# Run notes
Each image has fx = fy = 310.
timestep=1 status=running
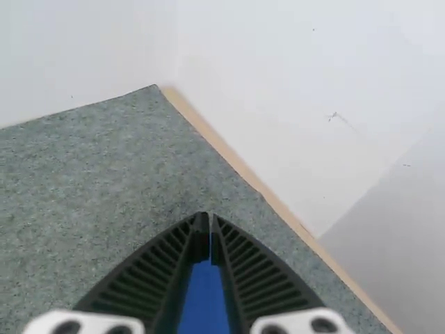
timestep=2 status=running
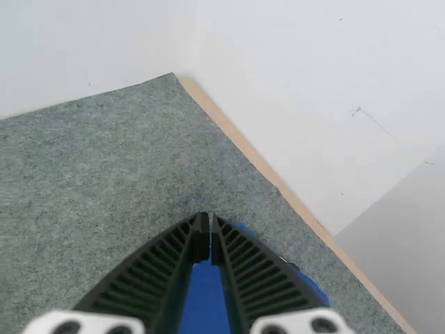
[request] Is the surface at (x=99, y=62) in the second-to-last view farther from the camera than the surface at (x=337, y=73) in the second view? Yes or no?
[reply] yes
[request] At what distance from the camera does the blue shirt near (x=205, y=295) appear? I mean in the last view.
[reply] roughly 0.327 m
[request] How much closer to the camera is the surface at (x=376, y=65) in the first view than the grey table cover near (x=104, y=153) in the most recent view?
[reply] 0.110 m
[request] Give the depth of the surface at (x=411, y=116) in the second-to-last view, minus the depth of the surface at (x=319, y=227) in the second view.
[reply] -0.147 m
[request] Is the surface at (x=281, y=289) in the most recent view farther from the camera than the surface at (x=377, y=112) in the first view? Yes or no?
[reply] no
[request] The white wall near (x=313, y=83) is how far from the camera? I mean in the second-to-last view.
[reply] roughly 0.405 m
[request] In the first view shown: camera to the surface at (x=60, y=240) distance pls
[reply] roughly 0.381 m
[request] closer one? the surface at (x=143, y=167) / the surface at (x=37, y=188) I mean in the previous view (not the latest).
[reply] the surface at (x=37, y=188)
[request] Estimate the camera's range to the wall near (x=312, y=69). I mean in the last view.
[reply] roughly 0.412 m
